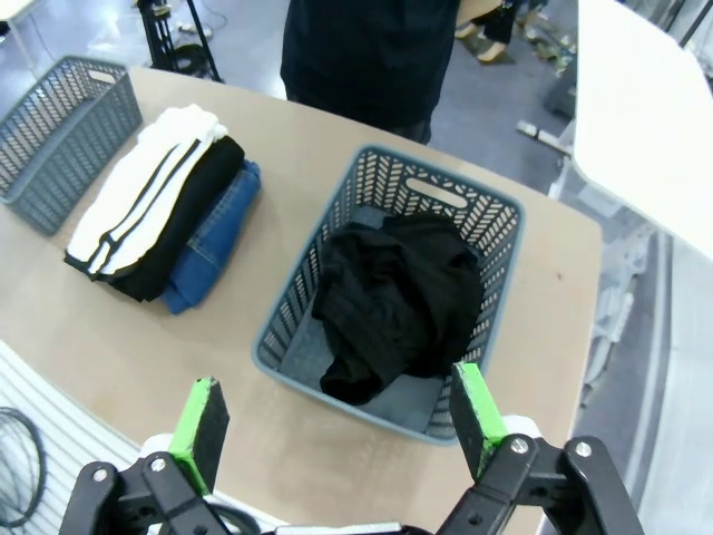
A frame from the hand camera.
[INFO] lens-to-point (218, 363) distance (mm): 490
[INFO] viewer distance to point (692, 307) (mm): 1374
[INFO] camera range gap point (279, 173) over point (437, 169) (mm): 130
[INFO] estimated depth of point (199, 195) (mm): 464
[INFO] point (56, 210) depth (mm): 521
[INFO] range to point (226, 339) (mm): 503
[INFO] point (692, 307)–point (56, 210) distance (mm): 2196
